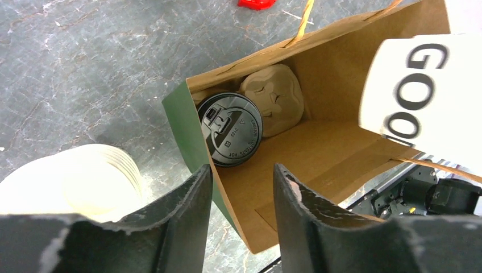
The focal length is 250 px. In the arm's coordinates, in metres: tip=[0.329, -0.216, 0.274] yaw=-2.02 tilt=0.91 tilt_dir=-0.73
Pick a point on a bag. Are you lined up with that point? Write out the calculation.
Bag: at (333, 153)
Going straight down, the gripper lands at: (189, 146)
Error right in the picture ≈ 0.123 m
Error up in the picture ≈ -0.001 m
Picture right, in the arm's axes = (cos(yaw), sin(yaw)) = (cos(-2.02), sin(-2.02)) = (-0.434, -0.901)
Picture up, in the arm's axes = (-sin(yaw), cos(yaw)) = (0.901, -0.434)
Move = error right * picture right + error up * picture up = 0.123 * (-0.434, -0.901) + (-0.001) * (0.901, -0.434) = (-0.054, -0.110) m
Goal = tip + move = (0.329, -0.216) + (-0.054, -0.110) = (0.275, -0.326) m
Distance to move = sqrt((-0.054)^2 + (-0.110)^2) = 0.123 m
Lined up (within 0.02 m)? 0.123 >= 0.02, so no
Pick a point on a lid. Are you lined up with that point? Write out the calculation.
Lid: at (229, 116)
Going straight down, the gripper lands at: (189, 146)
Error right in the picture ≈ 0.030 m
Error up in the picture ≈ 0.040 m
Picture right, in the arm's axes = (cos(yaw), sin(yaw)) = (cos(-2.02), sin(-2.02)) = (-0.434, -0.901)
Picture up, in the arm's axes = (-sin(yaw), cos(yaw)) = (0.901, -0.434)
Move = error right * picture right + error up * picture up = 0.030 * (-0.434, -0.901) + 0.040 * (0.901, -0.434) = (0.023, -0.044) m
Goal = tip + move = (0.329, -0.216) + (0.023, -0.044) = (0.352, -0.260) m
Distance to move = sqrt(0.023^2 + (-0.044)^2) = 0.050 m
Lined up (within 0.02 m)? 0.050 >= 0.02, so no
